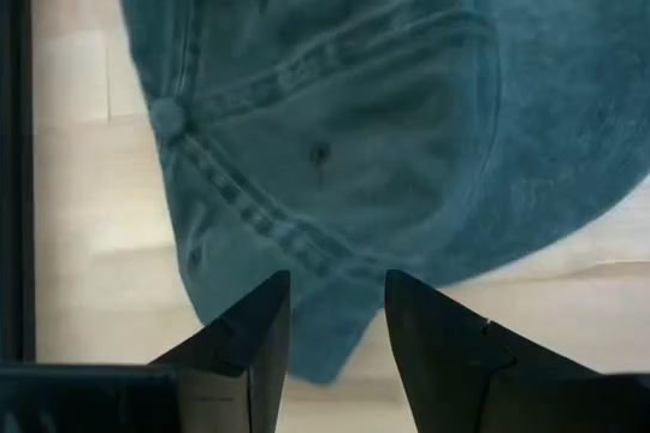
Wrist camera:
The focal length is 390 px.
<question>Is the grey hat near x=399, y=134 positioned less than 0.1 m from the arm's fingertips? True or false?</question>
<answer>true</answer>
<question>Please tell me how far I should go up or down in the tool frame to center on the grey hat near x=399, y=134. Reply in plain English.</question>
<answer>The up/down move of the end effector in its own frame that lines it up with the grey hat near x=399, y=134 is 0.036 m up.</answer>
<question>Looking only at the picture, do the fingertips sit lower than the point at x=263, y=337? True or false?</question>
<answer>False.</answer>
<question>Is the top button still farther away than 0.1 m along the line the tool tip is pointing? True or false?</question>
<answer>false</answer>
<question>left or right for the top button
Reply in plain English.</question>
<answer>In this image, the top button sits on the gripper's left.</answer>
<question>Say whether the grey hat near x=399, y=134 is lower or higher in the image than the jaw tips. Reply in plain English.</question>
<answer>In the image, the grey hat near x=399, y=134 appears higher than the jaw tips.</answer>
